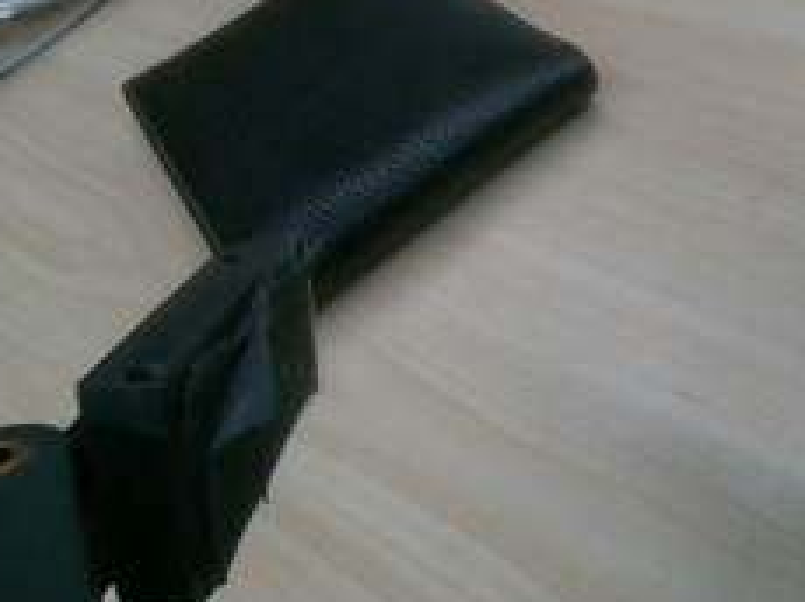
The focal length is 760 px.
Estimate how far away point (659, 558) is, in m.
0.130
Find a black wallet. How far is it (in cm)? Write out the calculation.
Position in the image: (344, 110)
Edge pixels: (194, 210), (511, 18)
Apparent size = sqrt((511 - 194)^2 + (210 - 18)^2) = 371 px
True size: about 9.4 cm
Distance from the camera = focal length * true size / apparent size = 760 * 9.4 / 371 = 19.3 cm
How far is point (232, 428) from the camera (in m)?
0.073
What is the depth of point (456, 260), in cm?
17.8
